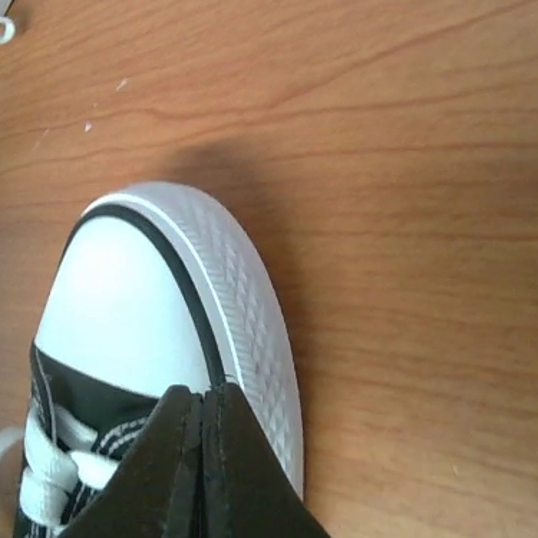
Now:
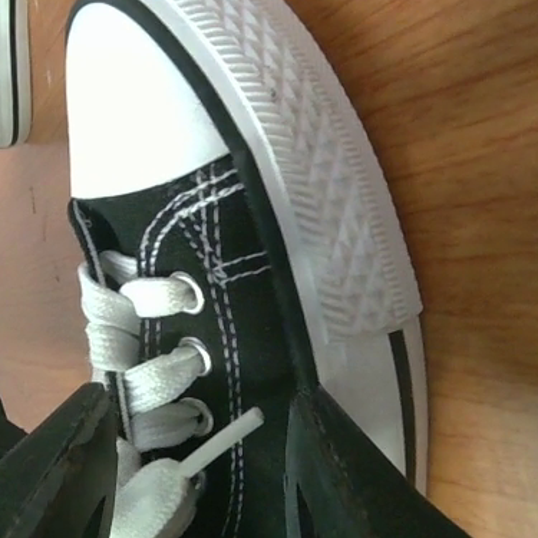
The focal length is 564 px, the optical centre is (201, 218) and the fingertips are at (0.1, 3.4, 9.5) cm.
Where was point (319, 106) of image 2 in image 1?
[281, 382]
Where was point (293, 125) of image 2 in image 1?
[264, 394]
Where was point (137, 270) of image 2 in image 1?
[92, 443]
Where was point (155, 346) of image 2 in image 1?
[82, 505]
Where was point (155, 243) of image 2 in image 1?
[125, 436]
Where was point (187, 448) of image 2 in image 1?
out of view
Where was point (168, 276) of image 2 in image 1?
[120, 460]
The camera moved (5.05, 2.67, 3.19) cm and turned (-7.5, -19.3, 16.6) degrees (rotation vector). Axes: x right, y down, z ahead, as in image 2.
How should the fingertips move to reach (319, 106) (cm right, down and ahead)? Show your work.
Same point in image 1: (281, 382)
Lens distortion: small
With the camera's turn undone = (281, 382) rotated by (7.5, 19.3, -16.6) degrees = (525, 259)
Disparity in x = 525 - 319 = 206 px
Pixels from centre = 525 - 201 = 324 px
Depth = (focal length * move right - pixels from centre * move ahead) / disparity = (564 * 5.05 - 324 * 3.19) / 206 = (2848.2 - 1033.56) / 206 = 1814.64 / 206 = 8.8 cm
Right of the camera = (x - centre x) * depth / focal length = (319 - 201) * 8.8 / 564 = 1.8 cm
Down from the camera = (y - centre y) * depth / focal length = (106 - 218) * 8.8 / 564 = -1.7 cm
From the fingertips = (right, down, depth) - fingertips = (1.8, -1.7, 8.8) - (0.1, 3.4, 9.5) = (1.7, -5.1, -0.7) cm
Would the fingertips close on that exact spot? no
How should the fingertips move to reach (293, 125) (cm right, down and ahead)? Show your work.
Same point in image 1: (264, 394)
Lens distortion: small
With the camera's turn undone = (264, 394) rotated by (7.5, 19.3, -16.6) degrees = (508, 275)
Disparity in x = 508 - 293 = 215 px
Pixels from centre = 508 - 201 = 307 px
Depth = (focal length * move right - pixels from centre * move ahead) / disparity = (564 * 5.05 - 307 * 3.19) / 215 = (2848.2 - 979.33) / 215 = 1868.87 / 215 = 8.7 cm
Right of the camera = (x - centre x) * depth / focal length = (293 - 201) * 8.7 / 564 = 1.4 cm
Down from the camera = (y - centre y) * depth / focal length = (125 - 218) * 8.7 / 564 = -1.4 cm
From the fingertips = (right, down, depth) - fingertips = (1.4, -1.4, 8.7) - (0.1, 3.4, 9.5) = (1.3, -4.8, -0.8) cm
Would the fingertips close on that exact spot? no
